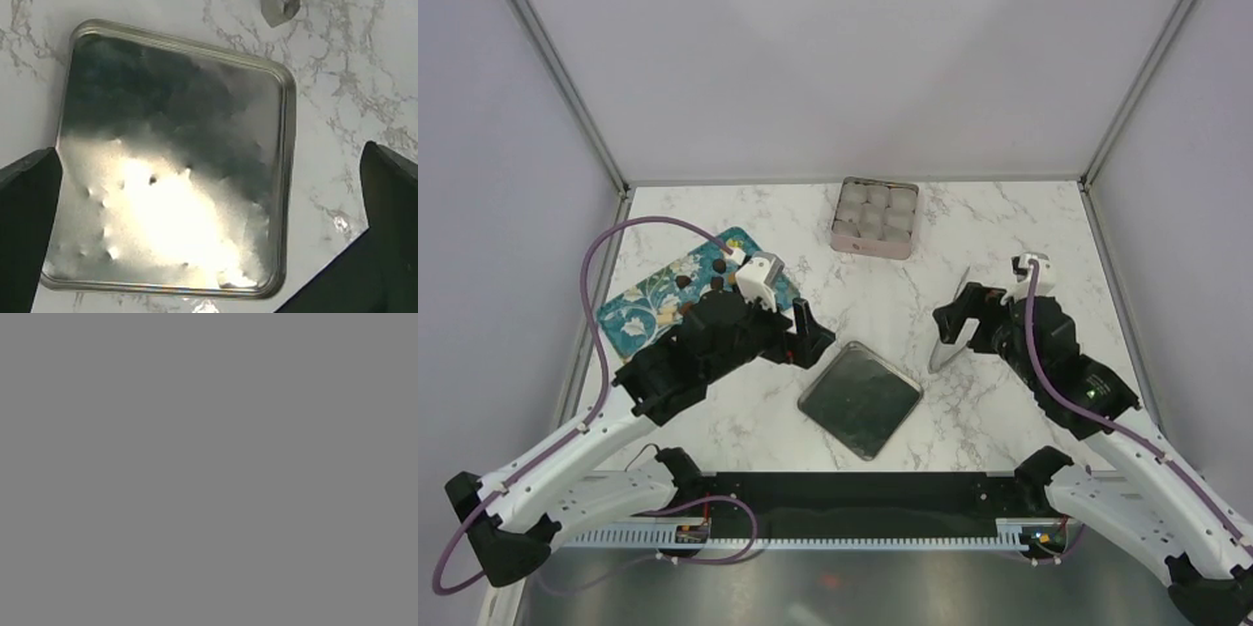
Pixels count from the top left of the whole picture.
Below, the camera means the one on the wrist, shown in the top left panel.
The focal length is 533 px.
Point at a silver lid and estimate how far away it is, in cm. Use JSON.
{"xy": [172, 160], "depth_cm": 39.2}
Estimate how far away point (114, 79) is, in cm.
38.6
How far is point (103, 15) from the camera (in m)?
0.396
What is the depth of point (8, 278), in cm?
11.3
